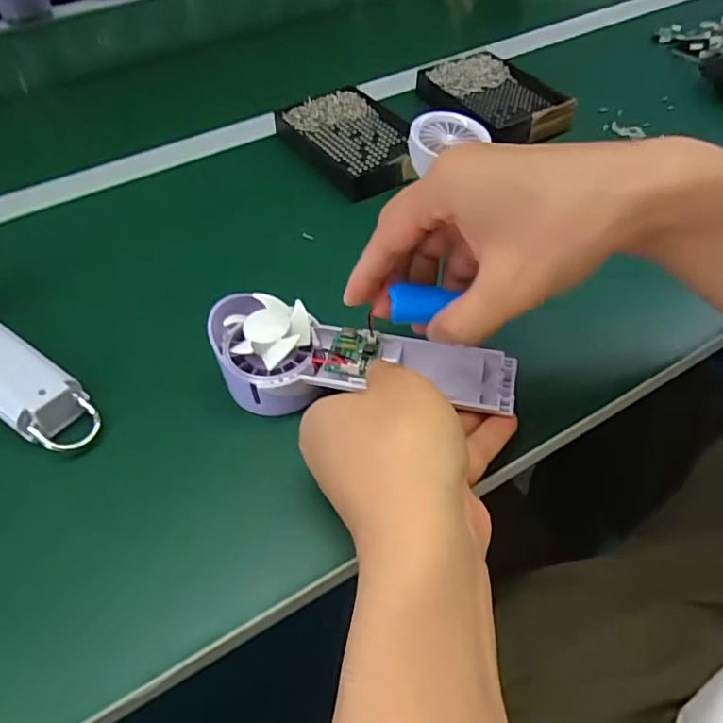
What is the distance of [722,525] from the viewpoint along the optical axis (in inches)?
16.62

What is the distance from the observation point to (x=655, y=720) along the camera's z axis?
0.335 m

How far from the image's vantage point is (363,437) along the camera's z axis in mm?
222

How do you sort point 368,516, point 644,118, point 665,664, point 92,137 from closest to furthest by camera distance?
point 368,516 < point 665,664 < point 644,118 < point 92,137

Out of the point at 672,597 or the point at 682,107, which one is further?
the point at 682,107

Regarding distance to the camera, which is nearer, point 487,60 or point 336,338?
point 336,338

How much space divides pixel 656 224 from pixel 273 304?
20.2 cm

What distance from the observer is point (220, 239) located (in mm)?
521

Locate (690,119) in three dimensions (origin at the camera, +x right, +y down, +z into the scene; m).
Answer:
(0.323, -0.238, 0.545)

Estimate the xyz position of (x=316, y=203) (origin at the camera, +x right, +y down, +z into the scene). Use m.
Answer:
(-0.040, -0.142, 0.497)

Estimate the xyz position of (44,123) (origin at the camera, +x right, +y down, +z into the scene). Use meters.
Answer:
(-0.379, -0.285, 0.665)

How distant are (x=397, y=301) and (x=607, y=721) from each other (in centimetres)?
28.3

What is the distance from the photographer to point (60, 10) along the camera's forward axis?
759mm

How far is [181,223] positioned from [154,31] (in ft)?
1.745

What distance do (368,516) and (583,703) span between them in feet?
0.815

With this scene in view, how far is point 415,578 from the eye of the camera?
0.185 m

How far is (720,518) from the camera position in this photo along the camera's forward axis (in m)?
0.427

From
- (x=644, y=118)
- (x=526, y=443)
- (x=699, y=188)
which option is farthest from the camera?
(x=644, y=118)

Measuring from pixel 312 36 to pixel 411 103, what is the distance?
565 millimetres

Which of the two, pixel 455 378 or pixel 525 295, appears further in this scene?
pixel 455 378

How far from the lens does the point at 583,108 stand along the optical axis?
1.784ft

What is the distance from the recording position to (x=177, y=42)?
0.884 metres

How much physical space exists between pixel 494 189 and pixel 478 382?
0.398ft
